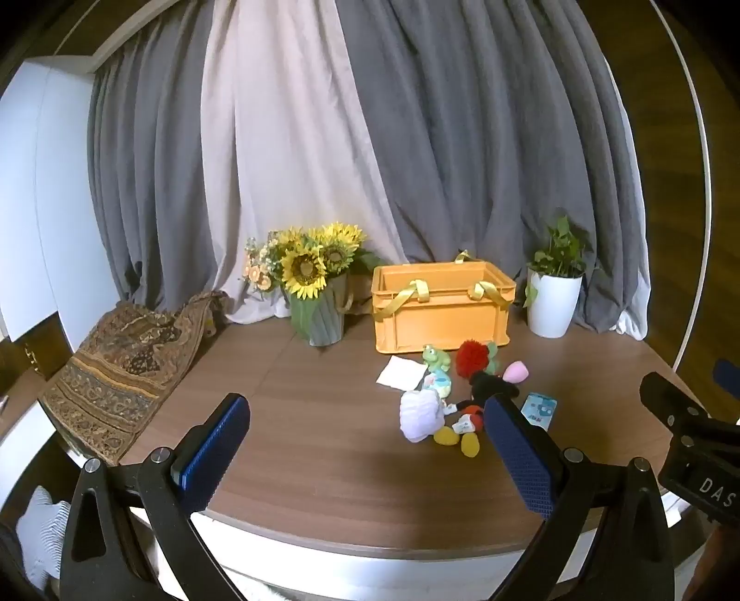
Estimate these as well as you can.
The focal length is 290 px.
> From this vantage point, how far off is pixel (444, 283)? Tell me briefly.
Looks like 26.8 inches.
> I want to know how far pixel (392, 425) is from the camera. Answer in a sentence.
That's 16.1 inches.
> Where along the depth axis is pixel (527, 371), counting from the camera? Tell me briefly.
Somewhere near 17.4 inches.
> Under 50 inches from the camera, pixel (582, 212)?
yes
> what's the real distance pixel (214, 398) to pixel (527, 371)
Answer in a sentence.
My estimate is 23.4 inches.
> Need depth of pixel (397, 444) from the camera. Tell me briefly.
Somewhere near 14.7 inches.
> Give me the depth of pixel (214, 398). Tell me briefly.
Maybe 19.3 inches.
